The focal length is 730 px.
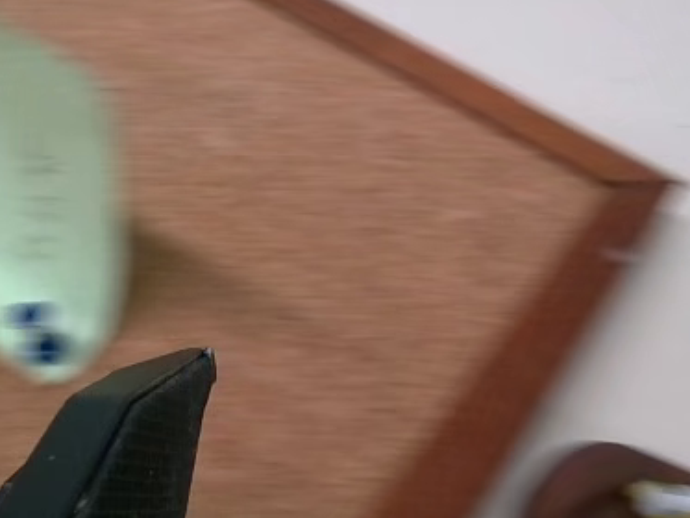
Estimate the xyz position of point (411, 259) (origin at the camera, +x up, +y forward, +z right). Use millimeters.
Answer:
(0, 186, 17)

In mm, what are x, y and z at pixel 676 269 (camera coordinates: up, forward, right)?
(-3, 206, 96)

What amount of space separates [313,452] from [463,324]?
0.049m

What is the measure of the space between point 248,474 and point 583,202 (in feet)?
0.404

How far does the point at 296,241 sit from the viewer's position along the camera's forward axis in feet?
0.609

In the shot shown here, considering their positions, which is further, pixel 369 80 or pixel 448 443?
pixel 369 80

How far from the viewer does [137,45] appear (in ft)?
0.758

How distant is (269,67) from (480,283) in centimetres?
10.0

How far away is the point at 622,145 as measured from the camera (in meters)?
0.242

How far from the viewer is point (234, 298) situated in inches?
6.77

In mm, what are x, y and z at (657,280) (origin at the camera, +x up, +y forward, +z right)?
(-6, 202, 89)

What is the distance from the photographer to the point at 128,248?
178 mm

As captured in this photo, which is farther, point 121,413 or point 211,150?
point 211,150

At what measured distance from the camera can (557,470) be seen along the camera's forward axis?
0.494 feet

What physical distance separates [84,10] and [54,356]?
13.1 centimetres

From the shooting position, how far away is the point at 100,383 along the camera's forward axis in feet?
0.276

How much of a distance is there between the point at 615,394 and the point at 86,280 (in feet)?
0.419

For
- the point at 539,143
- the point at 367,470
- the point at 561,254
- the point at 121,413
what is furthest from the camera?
the point at 539,143

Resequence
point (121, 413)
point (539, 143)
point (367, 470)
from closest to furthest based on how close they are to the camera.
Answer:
point (121, 413), point (367, 470), point (539, 143)

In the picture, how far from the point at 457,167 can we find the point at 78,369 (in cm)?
11.6

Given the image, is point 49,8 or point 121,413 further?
point 49,8

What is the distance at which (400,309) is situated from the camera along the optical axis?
17.5 cm

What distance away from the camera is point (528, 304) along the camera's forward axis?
0.588ft
